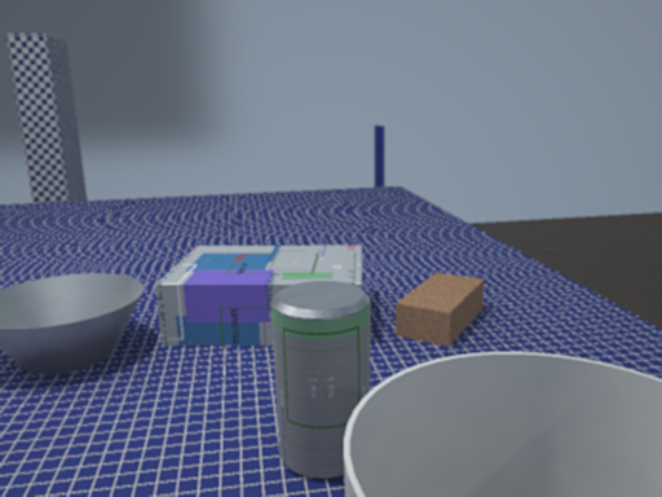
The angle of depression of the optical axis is 15°.
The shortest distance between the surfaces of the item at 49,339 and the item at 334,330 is 204 mm.
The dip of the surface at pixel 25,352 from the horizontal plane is 59°.
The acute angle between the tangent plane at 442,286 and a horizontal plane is 0°.
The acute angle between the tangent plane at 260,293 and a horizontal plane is 90°.
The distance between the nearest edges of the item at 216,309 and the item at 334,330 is 148 mm.
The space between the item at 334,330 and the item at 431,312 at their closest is 181 mm.
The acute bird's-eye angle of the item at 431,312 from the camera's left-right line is 60°.
